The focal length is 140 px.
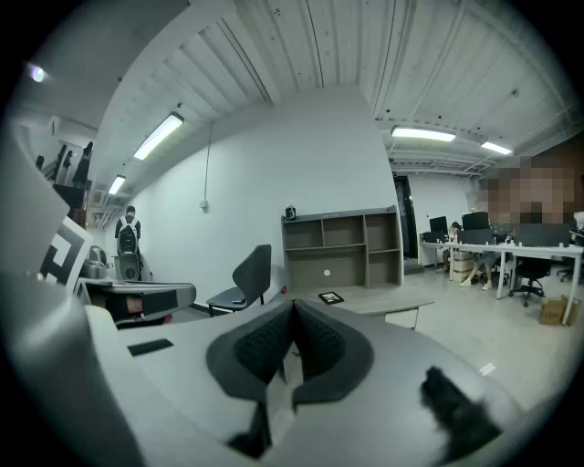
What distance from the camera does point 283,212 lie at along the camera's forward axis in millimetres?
1202

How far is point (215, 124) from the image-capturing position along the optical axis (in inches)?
59.77

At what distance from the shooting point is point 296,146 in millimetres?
1203

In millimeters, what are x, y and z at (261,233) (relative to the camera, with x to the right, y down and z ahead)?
(-303, 0, 1245)

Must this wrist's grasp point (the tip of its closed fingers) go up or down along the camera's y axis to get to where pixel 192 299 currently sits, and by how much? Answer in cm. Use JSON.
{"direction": "down", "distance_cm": 3.1}

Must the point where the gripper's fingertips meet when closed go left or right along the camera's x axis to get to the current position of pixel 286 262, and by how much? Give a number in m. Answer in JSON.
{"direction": "left", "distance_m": 0.058}

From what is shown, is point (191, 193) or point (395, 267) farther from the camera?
point (191, 193)

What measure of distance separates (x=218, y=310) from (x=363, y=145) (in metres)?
2.258

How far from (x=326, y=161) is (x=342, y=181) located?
234 millimetres

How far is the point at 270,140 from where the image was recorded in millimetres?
1274

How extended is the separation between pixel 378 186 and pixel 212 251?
1.754m

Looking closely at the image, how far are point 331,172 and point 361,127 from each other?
60.7 centimetres

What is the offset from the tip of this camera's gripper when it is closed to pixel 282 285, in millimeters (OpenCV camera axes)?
(-99, 402, 1075)

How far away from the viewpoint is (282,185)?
3.992 feet

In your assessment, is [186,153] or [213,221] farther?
[186,153]

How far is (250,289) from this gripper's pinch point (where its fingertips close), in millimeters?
822

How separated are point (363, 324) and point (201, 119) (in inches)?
105.45

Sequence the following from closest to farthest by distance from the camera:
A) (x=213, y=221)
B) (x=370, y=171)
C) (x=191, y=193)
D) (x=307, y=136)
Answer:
(x=370, y=171) → (x=307, y=136) → (x=213, y=221) → (x=191, y=193)

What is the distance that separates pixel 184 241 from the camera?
1519mm

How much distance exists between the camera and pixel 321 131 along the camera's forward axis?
3.773 ft

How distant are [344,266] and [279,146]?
128.8cm

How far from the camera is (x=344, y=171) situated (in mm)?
1090

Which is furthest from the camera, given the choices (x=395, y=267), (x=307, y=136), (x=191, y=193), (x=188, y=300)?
(x=191, y=193)

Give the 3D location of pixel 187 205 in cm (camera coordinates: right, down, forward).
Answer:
(-140.8, -37.4, 153.3)

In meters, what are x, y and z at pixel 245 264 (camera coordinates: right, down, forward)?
(-0.303, 0.185, 0.810)

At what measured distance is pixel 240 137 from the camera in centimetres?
137.8

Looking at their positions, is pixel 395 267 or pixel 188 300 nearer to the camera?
pixel 188 300
